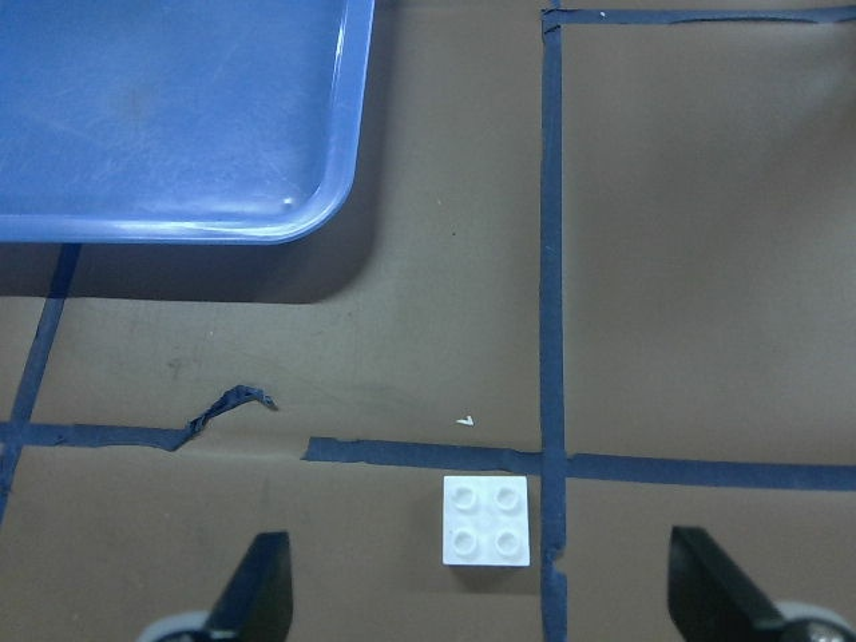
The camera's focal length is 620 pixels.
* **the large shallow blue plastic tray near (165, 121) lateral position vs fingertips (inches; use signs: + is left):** 6
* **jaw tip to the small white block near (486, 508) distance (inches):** 3
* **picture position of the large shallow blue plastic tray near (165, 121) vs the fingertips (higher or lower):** higher
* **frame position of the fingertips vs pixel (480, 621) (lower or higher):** higher
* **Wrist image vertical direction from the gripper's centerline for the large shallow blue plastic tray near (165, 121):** up
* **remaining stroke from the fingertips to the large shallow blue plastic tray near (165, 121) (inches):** 8
